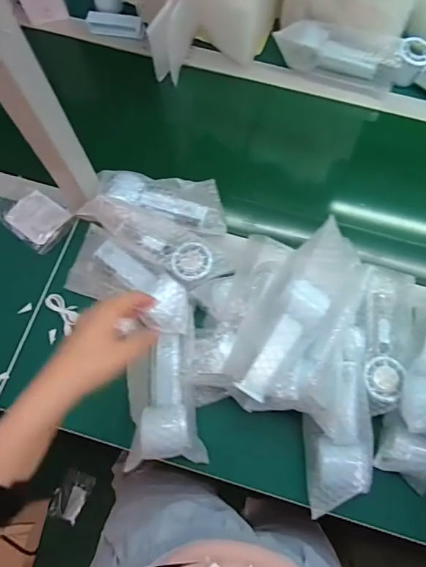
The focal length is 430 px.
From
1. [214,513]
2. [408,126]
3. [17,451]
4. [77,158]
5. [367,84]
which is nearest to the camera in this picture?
[17,451]

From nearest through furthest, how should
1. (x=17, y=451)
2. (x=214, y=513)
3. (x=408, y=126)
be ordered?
1. (x=17, y=451)
2. (x=214, y=513)
3. (x=408, y=126)

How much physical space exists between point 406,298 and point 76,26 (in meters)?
0.734

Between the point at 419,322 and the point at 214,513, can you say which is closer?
the point at 214,513

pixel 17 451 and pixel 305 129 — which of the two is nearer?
pixel 17 451

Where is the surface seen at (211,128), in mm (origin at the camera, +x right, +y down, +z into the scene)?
(-3, -356, 982)

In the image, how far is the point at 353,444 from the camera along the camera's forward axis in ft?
1.625

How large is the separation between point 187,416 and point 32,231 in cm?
36.4

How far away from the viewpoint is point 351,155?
3.240 ft

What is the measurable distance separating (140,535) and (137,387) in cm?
16.9

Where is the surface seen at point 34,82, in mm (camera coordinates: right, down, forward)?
(-179, -203, 437)

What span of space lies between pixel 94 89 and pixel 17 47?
607mm

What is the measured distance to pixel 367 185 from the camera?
3.301ft

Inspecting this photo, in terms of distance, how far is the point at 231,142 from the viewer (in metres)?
1.014

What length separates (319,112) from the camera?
95.1 cm

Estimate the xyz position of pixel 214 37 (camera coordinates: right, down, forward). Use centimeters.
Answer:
(0.4, -43.1, 74.4)

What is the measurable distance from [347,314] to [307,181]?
63.1cm

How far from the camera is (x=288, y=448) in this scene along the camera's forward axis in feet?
1.843

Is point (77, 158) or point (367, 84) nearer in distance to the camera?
point (77, 158)

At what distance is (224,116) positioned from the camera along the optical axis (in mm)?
965

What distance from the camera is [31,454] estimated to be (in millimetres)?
345

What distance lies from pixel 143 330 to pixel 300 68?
519mm

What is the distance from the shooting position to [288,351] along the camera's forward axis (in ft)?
1.567
